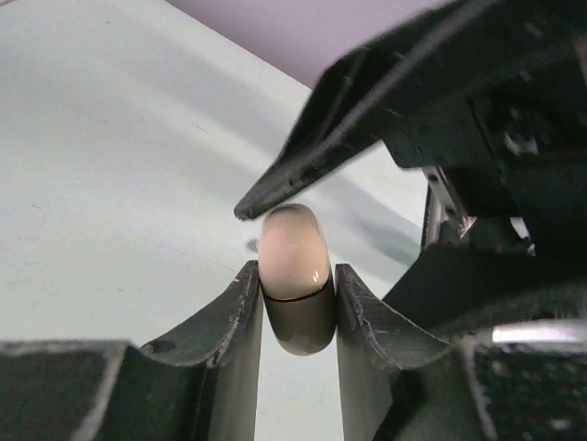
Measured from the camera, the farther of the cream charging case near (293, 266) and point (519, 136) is point (519, 136).
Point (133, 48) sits 63 centimeters from the camera.
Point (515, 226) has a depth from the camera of 18 centimeters.
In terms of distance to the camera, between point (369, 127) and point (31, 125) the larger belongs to point (31, 125).
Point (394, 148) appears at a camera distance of 18 centimeters.
